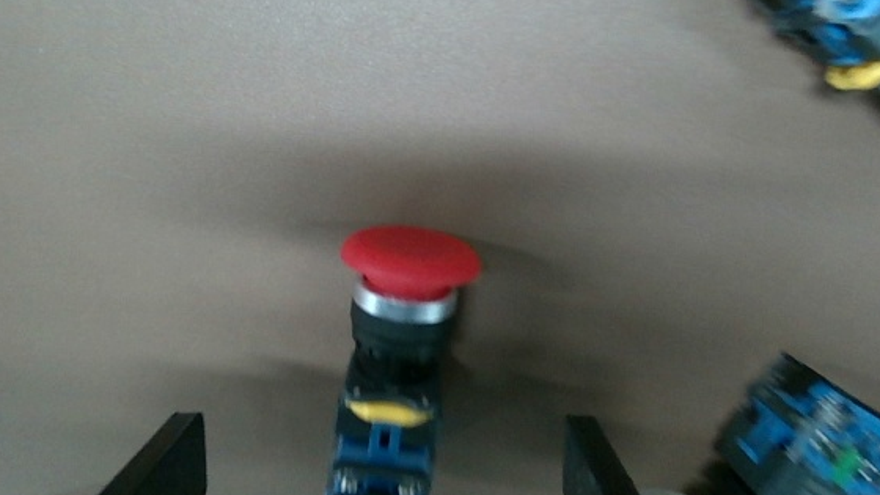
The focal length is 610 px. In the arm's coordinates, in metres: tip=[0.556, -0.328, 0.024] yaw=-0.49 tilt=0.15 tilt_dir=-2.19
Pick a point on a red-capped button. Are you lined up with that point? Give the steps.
Red-capped button: at (414, 263)
Spot straight below the gripper: (388, 412)
Gap right in the image ≈ 0.008 m
Gap up in the image ≈ 0.043 m
Image right, in the arm's axes = (cos(yaw), sin(yaw)) = (cos(-0.49), sin(-0.49)) = (0.882, -0.471)
Image up, in the arm's axes = (-sin(yaw), cos(yaw)) = (0.471, 0.882)
Move = gap right * image right + gap up * image up = 0.008 * (0.882, -0.471) + 0.043 * (0.471, 0.882) = (0.027, 0.034) m
Goal = tip + move = (0.556, -0.328) + (0.027, 0.034) = (0.583, -0.294) m
Length of the move = sqrt(0.027^2 + 0.034^2) = 0.043 m
Lined up (within 0.02 m)? 0.043 >= 0.02, so no
